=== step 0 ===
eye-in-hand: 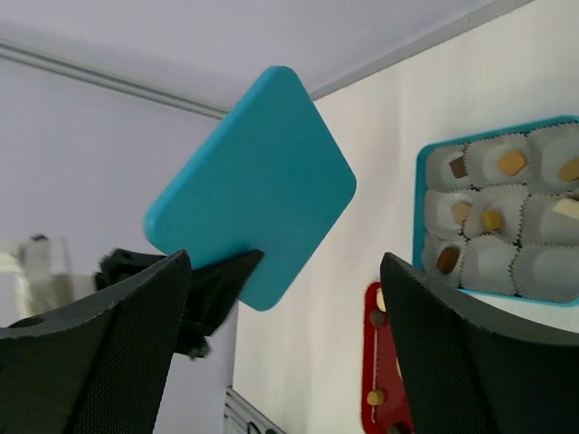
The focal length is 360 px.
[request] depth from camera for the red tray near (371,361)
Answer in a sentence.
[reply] The depth of the red tray near (371,361) is 21.9 in.
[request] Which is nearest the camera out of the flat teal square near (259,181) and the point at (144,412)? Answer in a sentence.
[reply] Between the flat teal square near (259,181) and the point at (144,412), the one more in the foreground is the point at (144,412).
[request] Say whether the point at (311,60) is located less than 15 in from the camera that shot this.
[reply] no
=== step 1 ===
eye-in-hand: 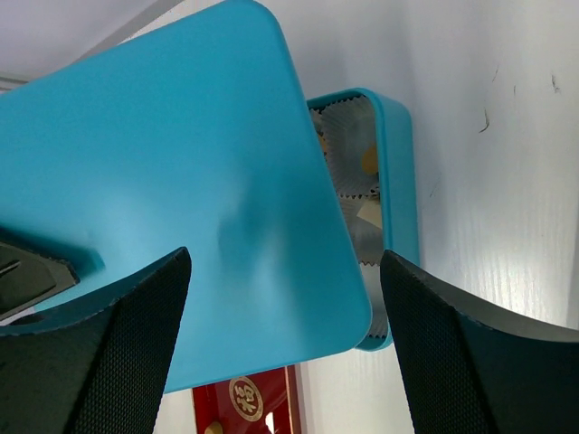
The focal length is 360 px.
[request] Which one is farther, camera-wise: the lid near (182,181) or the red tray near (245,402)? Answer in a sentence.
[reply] From the camera's viewpoint, the farther of the lid near (182,181) and the red tray near (245,402) is the red tray.
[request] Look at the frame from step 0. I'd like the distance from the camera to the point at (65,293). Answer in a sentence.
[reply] The distance from the camera to the point at (65,293) is 9.0 in.
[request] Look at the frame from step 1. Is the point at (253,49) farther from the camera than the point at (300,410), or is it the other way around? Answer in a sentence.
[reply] Between the point at (300,410) and the point at (253,49), the one that lies farther from the camera is the point at (300,410).
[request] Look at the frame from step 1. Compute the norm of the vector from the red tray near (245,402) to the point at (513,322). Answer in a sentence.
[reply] The segment joining the red tray near (245,402) and the point at (513,322) has a length of 16.2 in.
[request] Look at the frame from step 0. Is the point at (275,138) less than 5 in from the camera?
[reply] no
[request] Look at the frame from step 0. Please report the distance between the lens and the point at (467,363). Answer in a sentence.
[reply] The camera is separated from the point at (467,363) by 3.0 in.
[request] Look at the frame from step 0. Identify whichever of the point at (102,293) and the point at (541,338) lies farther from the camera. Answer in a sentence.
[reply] Between the point at (102,293) and the point at (541,338), the one lying at greater depth is the point at (102,293).
